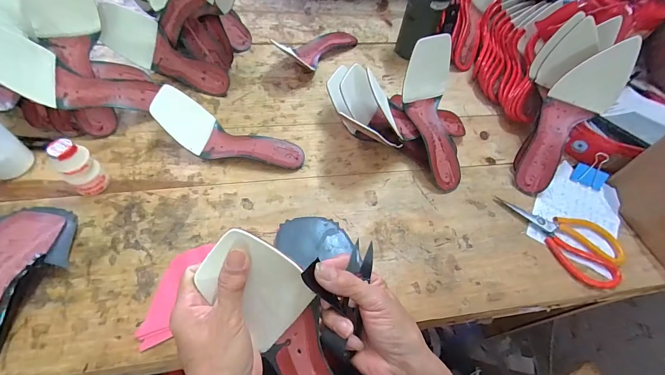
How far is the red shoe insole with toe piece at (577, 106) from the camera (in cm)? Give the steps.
Endpoints: (637, 35), (516, 186)
Physical size: about 32.2 cm
Size in pixels = sqrt((637 - 516)^2 + (186 - 35)^2) = 193 px
Focal length: about 320 px
Depth = focal length * physical size / size in pixels = 320 * 32.2 / 193 = 53.4 cm
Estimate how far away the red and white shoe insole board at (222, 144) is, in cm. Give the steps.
Endpoints: (151, 100), (297, 168)
Physical size: about 26.5 cm
Size in pixels = sqrt((297 - 151)^2 + (168 - 100)^2) = 161 px
Depth = focal length * physical size / size in pixels = 320 * 26.5 / 161 = 52.7 cm
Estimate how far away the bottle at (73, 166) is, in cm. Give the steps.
Endpoints: (54, 140), (100, 193)
Physical size: about 9.8 cm
Size in pixels = sqrt((100 - 54)^2 + (193 - 140)^2) = 70 px
Depth = focal length * physical size / size in pixels = 320 * 9.8 / 70 = 44.8 cm
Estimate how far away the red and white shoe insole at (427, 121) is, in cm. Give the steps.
Endpoints: (431, 35), (442, 190)
Physical size: about 26.2 cm
Size in pixels = sqrt((442 - 431)^2 + (190 - 35)^2) = 155 px
Depth = focal length * physical size / size in pixels = 320 * 26.2 / 155 = 54.1 cm
